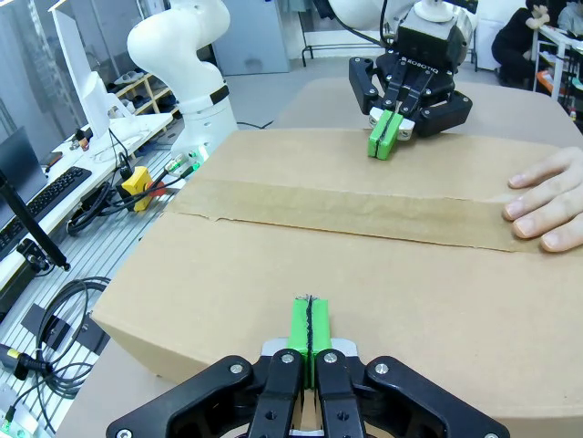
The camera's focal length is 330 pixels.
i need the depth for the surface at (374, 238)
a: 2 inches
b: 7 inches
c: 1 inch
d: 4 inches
b
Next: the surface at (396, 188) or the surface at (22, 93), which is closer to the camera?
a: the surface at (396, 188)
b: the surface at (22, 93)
a
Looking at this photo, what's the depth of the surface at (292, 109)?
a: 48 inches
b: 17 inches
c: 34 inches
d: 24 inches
d
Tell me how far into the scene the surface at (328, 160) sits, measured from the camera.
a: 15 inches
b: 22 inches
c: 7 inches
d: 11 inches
d
